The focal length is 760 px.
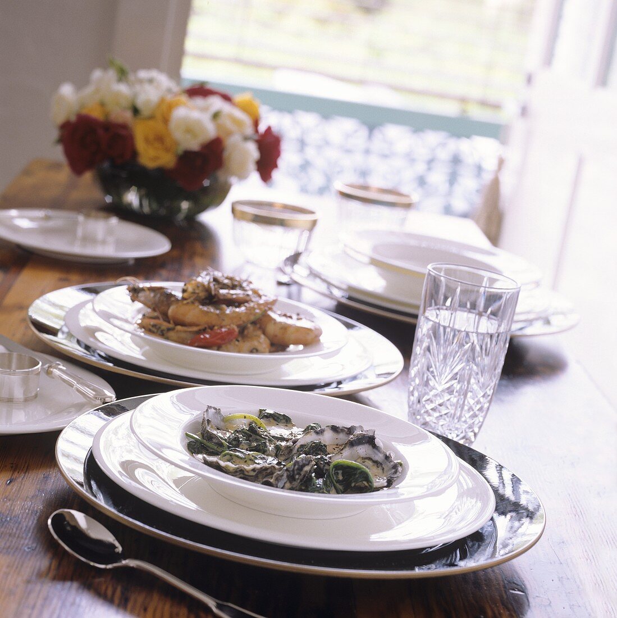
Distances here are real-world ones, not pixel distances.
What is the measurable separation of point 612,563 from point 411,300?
0.61 m

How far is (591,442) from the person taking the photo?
2.97 feet

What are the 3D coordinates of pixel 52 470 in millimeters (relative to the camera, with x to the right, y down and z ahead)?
(-218, 138, 652)

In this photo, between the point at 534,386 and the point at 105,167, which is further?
the point at 105,167

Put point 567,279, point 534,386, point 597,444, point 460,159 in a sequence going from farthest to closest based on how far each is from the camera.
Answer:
point 460,159, point 567,279, point 534,386, point 597,444

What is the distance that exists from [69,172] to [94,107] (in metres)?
0.53

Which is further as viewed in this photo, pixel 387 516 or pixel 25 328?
pixel 25 328

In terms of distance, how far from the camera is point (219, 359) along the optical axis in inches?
33.0

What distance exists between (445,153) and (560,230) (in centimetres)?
162

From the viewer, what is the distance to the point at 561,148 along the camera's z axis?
3.60 m

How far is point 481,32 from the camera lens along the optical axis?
5.26 metres

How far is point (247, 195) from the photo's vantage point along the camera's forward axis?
2150 mm

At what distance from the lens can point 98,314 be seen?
0.90 meters

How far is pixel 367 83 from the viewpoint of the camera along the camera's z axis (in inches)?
209

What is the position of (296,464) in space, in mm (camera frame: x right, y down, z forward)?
(-9, 111, 543)

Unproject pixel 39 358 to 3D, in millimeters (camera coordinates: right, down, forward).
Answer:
(-295, 54, 837)

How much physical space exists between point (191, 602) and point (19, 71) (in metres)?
3.28

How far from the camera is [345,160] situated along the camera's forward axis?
16.3 ft

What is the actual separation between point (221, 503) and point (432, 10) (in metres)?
5.26

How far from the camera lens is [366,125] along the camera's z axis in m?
4.91

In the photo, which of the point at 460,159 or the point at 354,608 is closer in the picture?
the point at 354,608

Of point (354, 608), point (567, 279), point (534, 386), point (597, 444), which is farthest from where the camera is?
point (567, 279)

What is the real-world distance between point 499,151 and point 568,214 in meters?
1.44
